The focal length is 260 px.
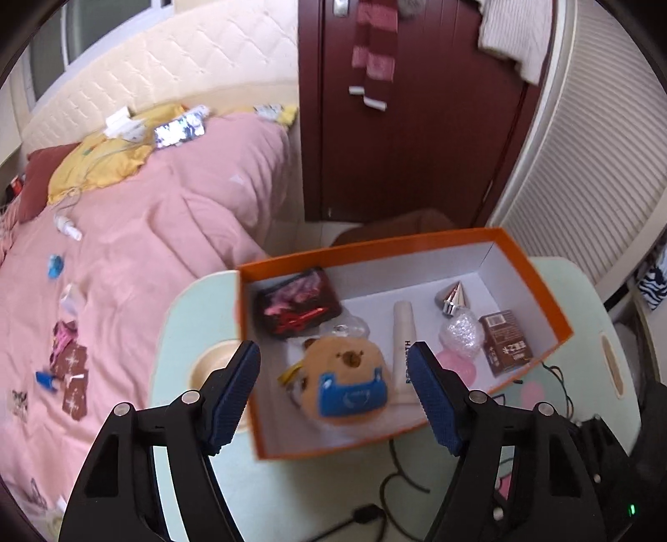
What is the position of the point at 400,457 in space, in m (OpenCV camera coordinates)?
(0.050, 0.129, 0.147)

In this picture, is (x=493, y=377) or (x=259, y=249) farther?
(x=259, y=249)

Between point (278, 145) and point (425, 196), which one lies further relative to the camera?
point (425, 196)

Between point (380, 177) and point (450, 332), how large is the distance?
81.0 cm

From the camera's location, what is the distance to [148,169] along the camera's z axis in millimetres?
501

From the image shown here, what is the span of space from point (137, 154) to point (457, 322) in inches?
31.59

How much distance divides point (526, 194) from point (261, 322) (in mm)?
1011

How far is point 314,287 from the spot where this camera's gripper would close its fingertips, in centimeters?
5.8

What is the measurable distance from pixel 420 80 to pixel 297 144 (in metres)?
0.46

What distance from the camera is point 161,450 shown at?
13.7cm

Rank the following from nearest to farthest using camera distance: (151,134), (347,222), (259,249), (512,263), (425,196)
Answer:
1. (512,263)
2. (259,249)
3. (151,134)
4. (425,196)
5. (347,222)

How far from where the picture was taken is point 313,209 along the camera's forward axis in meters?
1.02

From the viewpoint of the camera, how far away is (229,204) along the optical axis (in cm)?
40.0

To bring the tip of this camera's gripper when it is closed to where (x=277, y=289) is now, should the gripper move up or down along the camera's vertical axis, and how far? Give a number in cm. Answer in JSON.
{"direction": "up", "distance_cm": 2.7}

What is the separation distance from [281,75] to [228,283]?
0.71 metres

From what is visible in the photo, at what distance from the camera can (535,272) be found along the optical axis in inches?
6.84

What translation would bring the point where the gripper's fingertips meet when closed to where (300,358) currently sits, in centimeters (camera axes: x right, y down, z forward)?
(-2.4, 2.9, 6.7)

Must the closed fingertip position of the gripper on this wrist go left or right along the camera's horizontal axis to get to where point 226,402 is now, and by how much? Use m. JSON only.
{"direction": "left", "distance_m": 0.034}

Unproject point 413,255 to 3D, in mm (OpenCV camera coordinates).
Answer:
(68, -19, 206)

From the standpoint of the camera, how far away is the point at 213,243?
355 mm

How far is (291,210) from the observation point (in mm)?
970

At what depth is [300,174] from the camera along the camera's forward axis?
887mm

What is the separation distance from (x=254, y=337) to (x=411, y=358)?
4.25 inches

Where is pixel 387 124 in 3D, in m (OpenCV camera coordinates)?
(0.181, -0.500, 0.711)

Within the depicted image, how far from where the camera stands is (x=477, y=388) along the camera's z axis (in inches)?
6.94

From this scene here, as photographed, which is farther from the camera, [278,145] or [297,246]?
[297,246]

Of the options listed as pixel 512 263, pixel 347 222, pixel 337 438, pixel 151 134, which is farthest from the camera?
pixel 347 222
